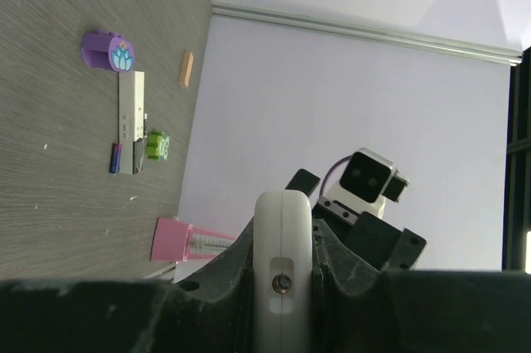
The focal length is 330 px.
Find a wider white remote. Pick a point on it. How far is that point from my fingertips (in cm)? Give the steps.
Where the fingertips would meet: pixel (288, 221), depth ≈ 14.9 cm
Wider white remote: pixel (283, 248), depth ≈ 8.9 cm
Forward = object depth - fingertip depth = 8.9 - 14.9 = -6.0 cm
Right of the fingertips ≈ 0.0 cm
Down from the fingertips ≈ 0.0 cm
Straight-line distance = √(forward² + right² + down²) = √((-6.0)² + 0.0² + 0.0²) = 6.0 cm
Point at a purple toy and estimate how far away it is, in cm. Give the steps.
Pixel: (109, 52)
Edges: (81, 47), (134, 55)
Size in pixels = √((134 - 81)² + (55 - 47)²) = 54 px
Actual size ≈ 6.1 cm
Distance from the camera = focal length × actual size / size in pixels = 330 × 6.1 / 54 = 37.3 cm
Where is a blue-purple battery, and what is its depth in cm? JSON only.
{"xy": [116, 157], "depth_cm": 46.6}
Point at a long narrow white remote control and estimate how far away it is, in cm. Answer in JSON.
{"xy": [131, 106], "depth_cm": 46.3}
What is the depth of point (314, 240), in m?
0.11
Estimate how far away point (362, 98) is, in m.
0.95
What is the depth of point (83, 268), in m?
0.43
